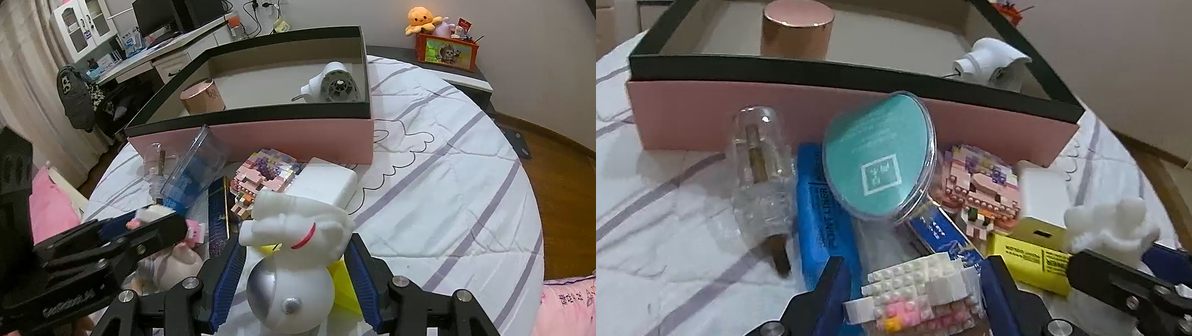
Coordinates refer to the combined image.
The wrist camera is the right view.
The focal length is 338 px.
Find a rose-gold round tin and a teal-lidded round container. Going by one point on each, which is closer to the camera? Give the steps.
Rose-gold round tin: at (797, 28), depth ~ 17.3 cm
Teal-lidded round container: at (879, 157), depth ~ 14.2 cm
Compare the depths: 14.2 < 17.3
Closer: teal-lidded round container
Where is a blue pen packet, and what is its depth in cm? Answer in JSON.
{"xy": [824, 223], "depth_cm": 14.6}
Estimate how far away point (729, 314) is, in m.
0.113
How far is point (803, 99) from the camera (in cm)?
15.7
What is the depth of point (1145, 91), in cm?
175.0
